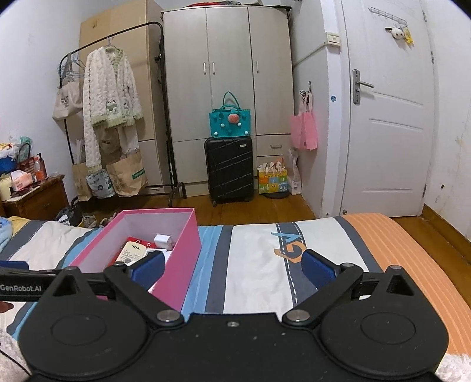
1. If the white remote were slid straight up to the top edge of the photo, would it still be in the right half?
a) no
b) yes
a
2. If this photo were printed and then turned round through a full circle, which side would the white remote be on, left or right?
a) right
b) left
b
